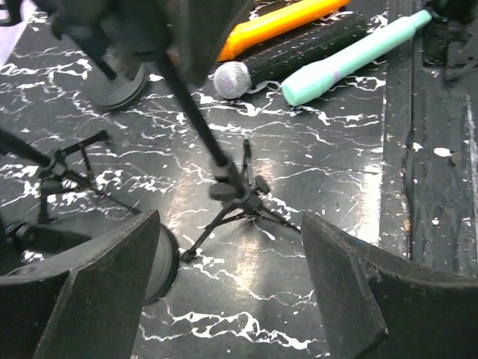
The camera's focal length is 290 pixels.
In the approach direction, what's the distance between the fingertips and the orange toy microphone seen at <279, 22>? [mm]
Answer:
391 millimeters
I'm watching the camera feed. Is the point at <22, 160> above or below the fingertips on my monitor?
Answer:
Above
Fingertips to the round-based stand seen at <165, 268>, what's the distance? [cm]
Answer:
23.7 centimeters
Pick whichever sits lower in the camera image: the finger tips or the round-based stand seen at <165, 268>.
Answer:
The round-based stand seen at <165, 268>
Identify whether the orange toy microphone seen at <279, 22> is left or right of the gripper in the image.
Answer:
Right
